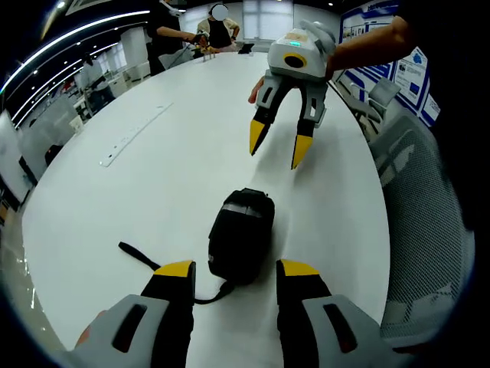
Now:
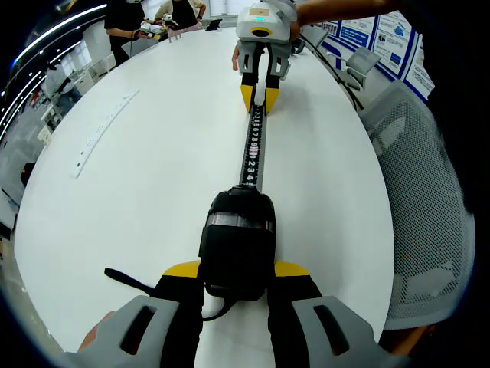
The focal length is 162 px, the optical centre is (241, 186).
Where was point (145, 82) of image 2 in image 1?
[179, 96]
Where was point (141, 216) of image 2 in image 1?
[164, 205]
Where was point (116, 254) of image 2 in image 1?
[134, 233]
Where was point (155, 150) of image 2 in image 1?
[185, 155]
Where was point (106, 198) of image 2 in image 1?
[134, 187]
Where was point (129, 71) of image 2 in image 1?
[164, 83]
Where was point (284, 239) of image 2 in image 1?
[284, 240]
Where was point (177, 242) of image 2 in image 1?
[192, 230]
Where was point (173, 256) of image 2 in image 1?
[186, 241]
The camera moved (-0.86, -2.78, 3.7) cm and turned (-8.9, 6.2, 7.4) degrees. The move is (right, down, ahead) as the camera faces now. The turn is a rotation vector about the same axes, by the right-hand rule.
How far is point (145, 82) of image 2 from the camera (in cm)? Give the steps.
Match in image 1: (179, 96)
Lens distortion: too large to triangulate
Depth ~ 37.4 cm
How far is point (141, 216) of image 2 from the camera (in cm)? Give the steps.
Match in image 1: (164, 205)
Lens distortion: too large to triangulate
Depth ~ 17.9 cm
